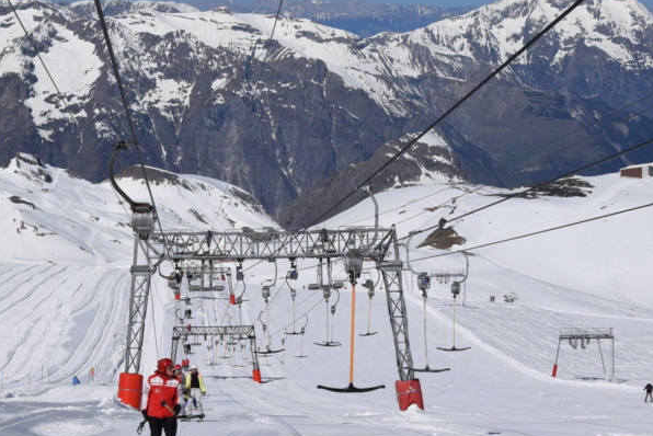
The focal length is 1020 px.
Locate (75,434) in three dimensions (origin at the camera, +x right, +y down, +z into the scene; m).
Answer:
(-5.26, 4.53, 21.03)

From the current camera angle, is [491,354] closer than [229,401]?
No

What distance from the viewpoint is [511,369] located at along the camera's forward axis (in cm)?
6666

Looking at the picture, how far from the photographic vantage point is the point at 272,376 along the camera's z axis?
192 ft

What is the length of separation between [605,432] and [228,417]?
10324 mm

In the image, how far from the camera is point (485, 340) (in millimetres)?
77743

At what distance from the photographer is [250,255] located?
3557cm

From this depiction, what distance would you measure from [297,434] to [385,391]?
2804 cm

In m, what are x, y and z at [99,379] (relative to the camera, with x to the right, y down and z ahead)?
(-13.71, 9.76, 60.66)

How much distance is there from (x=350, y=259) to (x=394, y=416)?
25.0 ft

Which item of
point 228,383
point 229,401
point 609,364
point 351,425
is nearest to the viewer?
point 351,425

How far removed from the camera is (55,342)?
235ft

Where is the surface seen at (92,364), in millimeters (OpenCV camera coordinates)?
(-15420, 9657, 66294)

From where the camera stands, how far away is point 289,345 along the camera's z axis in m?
74.5

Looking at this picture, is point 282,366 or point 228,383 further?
point 282,366

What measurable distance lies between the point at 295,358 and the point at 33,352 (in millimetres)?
17609

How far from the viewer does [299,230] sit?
115ft

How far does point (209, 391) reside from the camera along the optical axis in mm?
49560

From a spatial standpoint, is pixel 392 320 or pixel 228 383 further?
pixel 228 383

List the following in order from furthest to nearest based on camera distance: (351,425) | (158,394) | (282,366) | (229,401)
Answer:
1. (282,366)
2. (229,401)
3. (351,425)
4. (158,394)

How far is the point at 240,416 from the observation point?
29037mm

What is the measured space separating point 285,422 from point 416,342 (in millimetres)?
52198

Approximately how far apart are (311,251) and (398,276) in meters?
3.10
